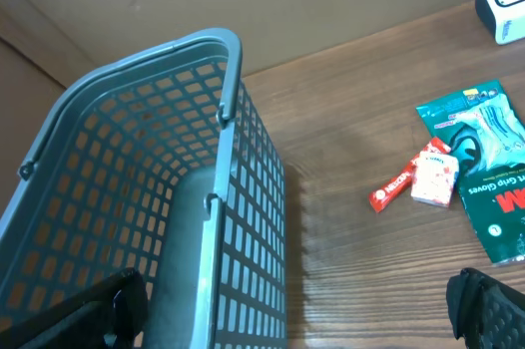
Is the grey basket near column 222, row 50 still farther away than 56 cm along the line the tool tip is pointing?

no

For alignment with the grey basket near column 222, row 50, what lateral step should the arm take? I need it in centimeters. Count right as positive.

-10.4

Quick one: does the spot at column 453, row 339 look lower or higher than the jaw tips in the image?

lower

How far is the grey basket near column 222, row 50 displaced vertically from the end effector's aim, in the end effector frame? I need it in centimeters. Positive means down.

-2.8

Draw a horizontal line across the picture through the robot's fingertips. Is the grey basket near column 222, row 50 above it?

yes

